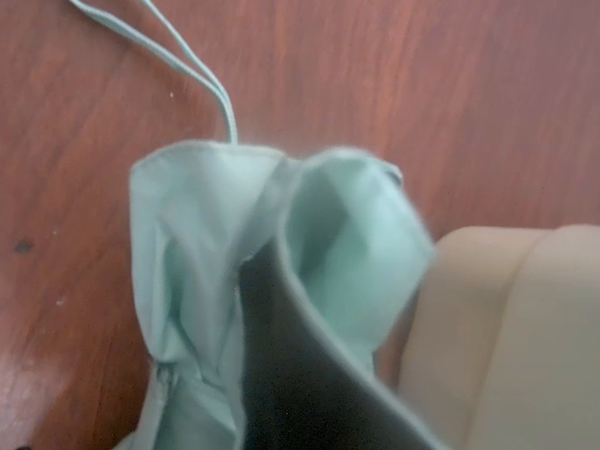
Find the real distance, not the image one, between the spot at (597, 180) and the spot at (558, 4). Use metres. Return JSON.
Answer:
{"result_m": 0.076}
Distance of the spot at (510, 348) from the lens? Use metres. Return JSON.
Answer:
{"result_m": 0.119}
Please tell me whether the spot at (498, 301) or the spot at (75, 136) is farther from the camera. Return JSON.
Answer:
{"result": "spot at (498, 301)"}
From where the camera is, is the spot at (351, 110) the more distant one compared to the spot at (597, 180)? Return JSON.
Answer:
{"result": false}
